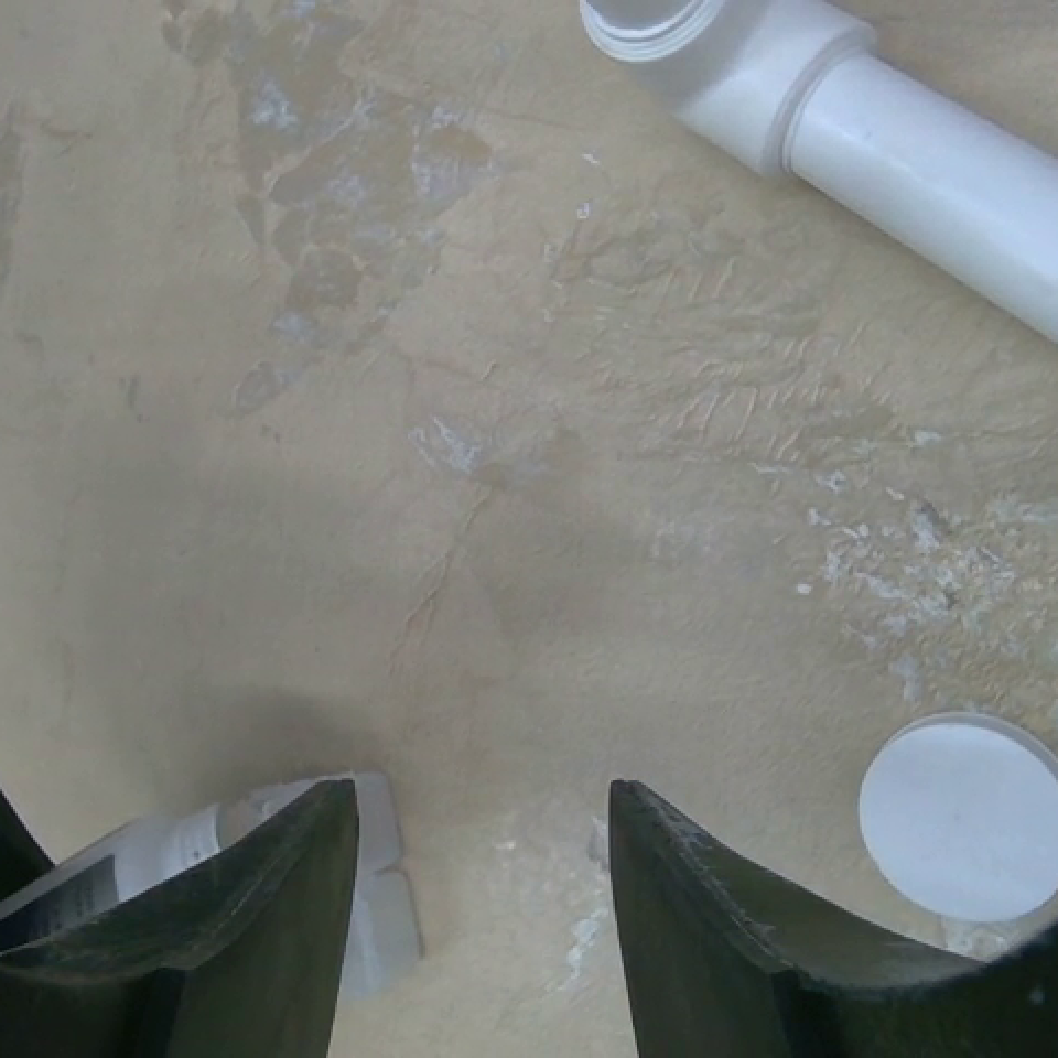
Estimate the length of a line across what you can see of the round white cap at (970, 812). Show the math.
Actual size ≈ 3.9 cm
Endpoints: (970, 715), (970, 920)
Size in the image = 920 - 715 = 205 px
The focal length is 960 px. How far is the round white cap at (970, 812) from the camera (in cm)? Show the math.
Depth = focal length × actual size / size in the image = 960 × 3.9 / 205 = 18.3 cm
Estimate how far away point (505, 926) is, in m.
0.26
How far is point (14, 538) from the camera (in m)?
0.38
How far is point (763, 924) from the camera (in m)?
0.08
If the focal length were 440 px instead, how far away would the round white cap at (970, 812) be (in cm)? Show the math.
Depth = focal length × actual size / size in the image = 440 × 3.9 / 205 = 8.4 cm
